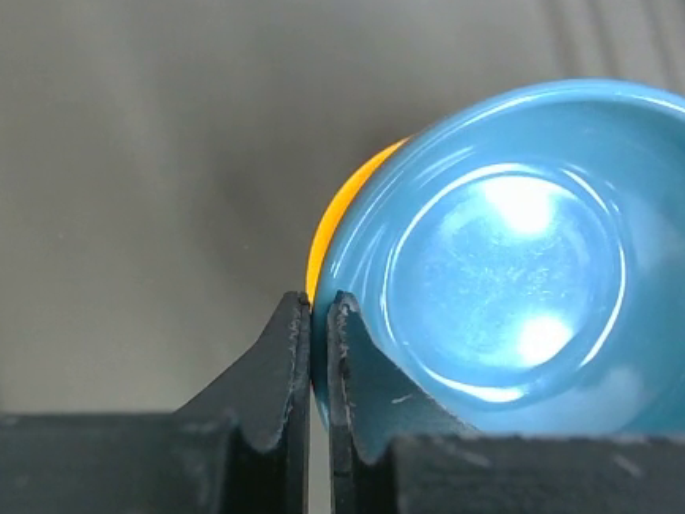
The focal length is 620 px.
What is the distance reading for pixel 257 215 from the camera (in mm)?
272

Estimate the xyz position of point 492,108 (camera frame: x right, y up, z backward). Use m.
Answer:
(0.030, 0.030, -0.126)

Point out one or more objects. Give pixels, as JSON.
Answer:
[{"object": "orange bowl", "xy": [329, 220]}]

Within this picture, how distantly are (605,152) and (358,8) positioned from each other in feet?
0.477

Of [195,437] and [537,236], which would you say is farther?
[537,236]

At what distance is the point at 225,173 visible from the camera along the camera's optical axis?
0.271 metres

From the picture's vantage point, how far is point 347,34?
0.260 meters

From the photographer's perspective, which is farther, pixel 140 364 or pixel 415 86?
pixel 140 364

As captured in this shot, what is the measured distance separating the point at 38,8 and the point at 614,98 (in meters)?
0.251

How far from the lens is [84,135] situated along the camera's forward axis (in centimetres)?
27.2

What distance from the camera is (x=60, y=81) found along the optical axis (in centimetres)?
27.0

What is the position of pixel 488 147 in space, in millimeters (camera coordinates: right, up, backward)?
(35, 27, -151)

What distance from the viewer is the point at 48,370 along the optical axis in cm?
28.8

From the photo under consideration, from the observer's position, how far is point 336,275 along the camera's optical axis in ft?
0.431

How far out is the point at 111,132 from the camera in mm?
271

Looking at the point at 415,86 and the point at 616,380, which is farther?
the point at 415,86

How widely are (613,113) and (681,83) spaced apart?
5.71 inches

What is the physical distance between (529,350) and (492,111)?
77mm
